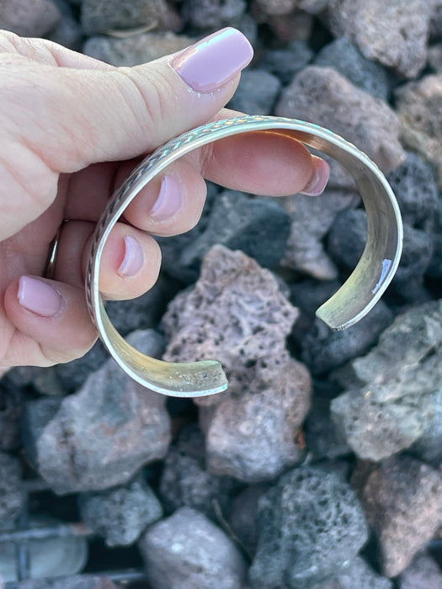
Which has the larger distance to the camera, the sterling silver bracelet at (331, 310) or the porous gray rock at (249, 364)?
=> The porous gray rock
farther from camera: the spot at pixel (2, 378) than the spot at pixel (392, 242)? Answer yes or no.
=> Yes
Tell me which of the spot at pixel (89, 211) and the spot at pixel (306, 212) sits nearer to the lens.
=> The spot at pixel (89, 211)
